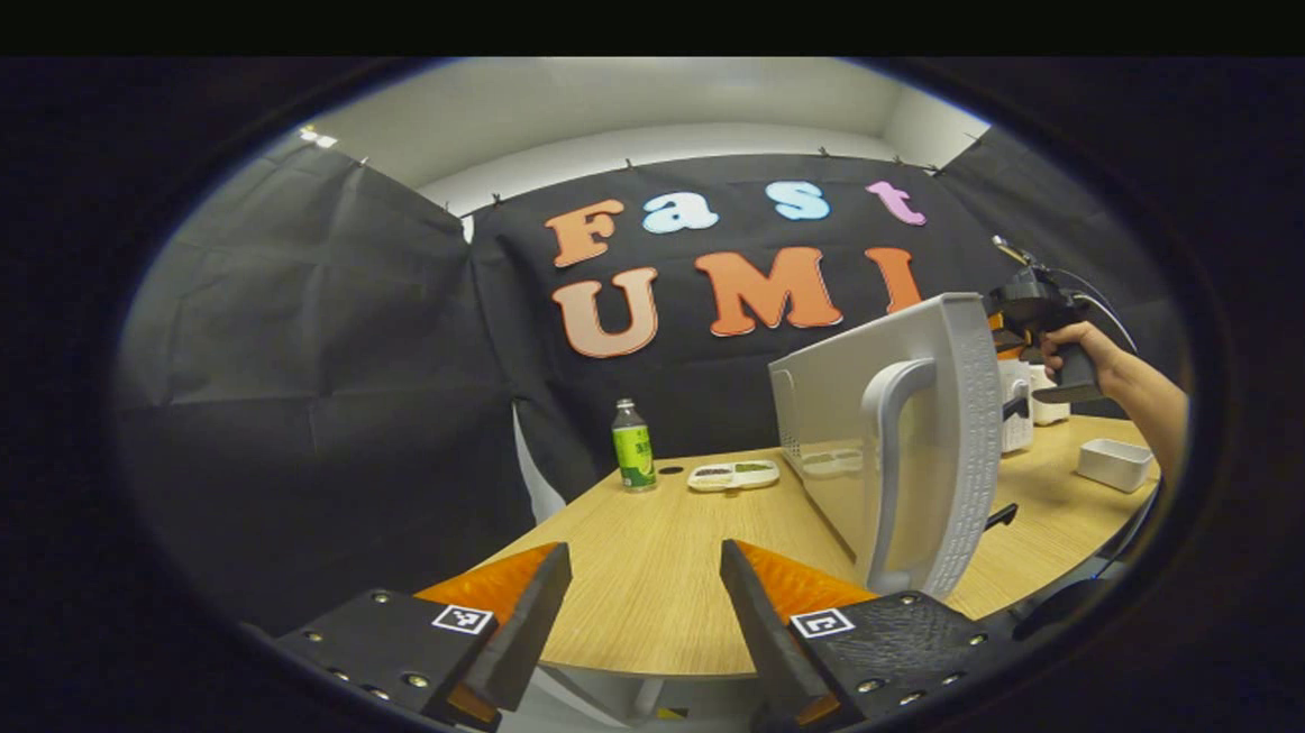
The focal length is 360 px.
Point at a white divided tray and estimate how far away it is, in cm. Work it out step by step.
Position in the image: (735, 477)
Endpoints: (686, 480), (779, 472)
Size in pixels = sqrt((779 - 686)^2 + (480 - 472)^2) = 93 px
Physical size ≈ 17.2 cm
Depth = focal length * physical size / size in pixels = 360 * 17.2 / 93 = 66.6 cm
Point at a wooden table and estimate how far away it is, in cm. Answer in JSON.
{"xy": [648, 582], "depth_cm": 31.5}
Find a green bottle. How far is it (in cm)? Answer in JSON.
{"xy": [632, 447], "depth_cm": 62.4}
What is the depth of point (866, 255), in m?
0.769
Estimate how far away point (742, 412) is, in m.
0.946
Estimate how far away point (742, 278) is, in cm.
88.6
